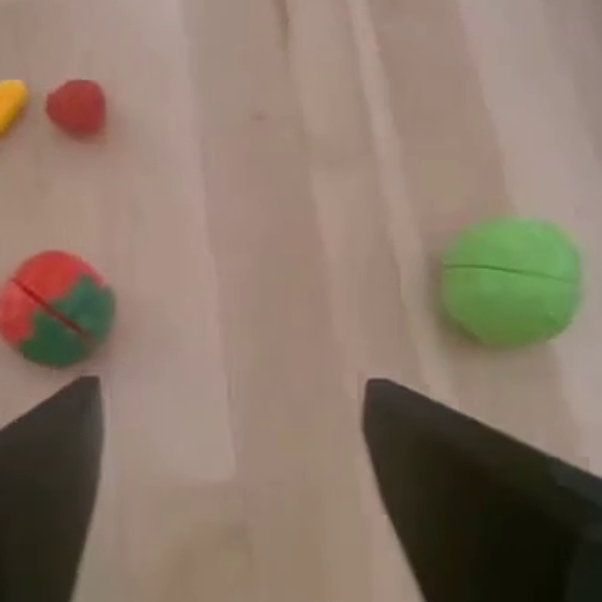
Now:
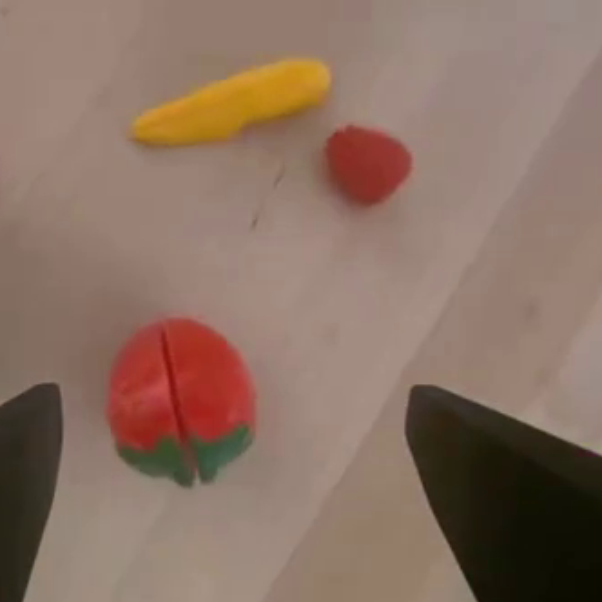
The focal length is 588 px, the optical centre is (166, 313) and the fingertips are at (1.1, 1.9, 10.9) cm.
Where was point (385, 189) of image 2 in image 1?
[100, 111]
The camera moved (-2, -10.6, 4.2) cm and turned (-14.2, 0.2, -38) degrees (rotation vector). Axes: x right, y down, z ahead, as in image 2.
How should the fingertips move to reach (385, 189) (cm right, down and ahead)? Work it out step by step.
Same point in image 1: (100, 111)
Lens distortion: small
Without the rotation = (100, 111) rotated by (14.2, -0.2, 38) degrees = (297, -58)
Shift in y = -58 - 189 = -247 px
Pixels from centre = -58 - 313 = -371 px
Depth = (focal length · move down - pixels from centre · move ahead) / shift = (588 · (-10.6) - (-371) · 4.2) / (-247) = (-6232.8 - (-1558.2)) / (-247) = -4674.6 / (-247) = 18.9 cm
Right of the camera = (x - centre x) · depth / focal length = (385 - 166) · 18.9 / 588 = 7.0 cm
Down from the camera = (y - centre y) · depth / focal length = (189 - 313) · 18.9 / 588 = -4.0 cm
Offset = (right, down, depth) - fingertips = (7.0, -4.0, 18.9) - (1.1, 1.9, 10.9) = (5.9, -5.9, 8.0) cm
Between the fingers? no
